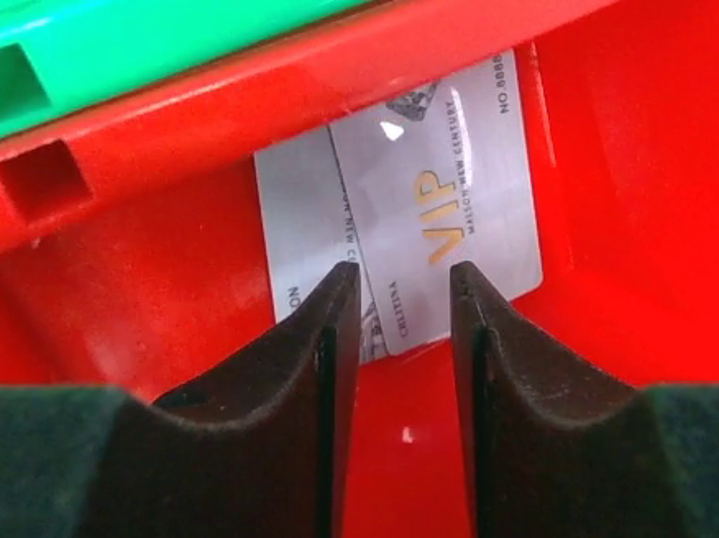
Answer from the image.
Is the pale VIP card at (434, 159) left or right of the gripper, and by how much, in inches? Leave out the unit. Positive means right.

0.3

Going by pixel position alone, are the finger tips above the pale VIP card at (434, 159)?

no

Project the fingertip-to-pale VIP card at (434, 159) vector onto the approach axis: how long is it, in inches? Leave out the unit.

1.4

